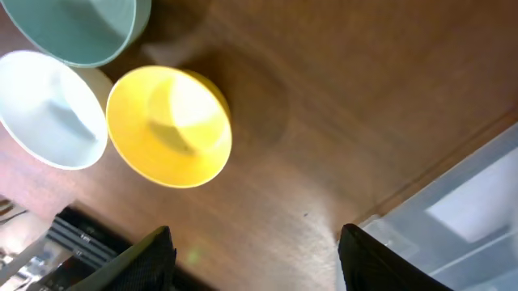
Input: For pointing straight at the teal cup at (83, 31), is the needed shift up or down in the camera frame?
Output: up
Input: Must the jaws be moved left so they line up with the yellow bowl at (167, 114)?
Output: yes
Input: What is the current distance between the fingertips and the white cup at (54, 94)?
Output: around 31.7 cm
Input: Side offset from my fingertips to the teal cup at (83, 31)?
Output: left by 16.9 cm
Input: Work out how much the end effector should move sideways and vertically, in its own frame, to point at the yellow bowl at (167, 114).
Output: left by 9.8 cm, then down by 2.0 cm
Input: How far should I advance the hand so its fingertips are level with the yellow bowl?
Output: around 19.5 cm
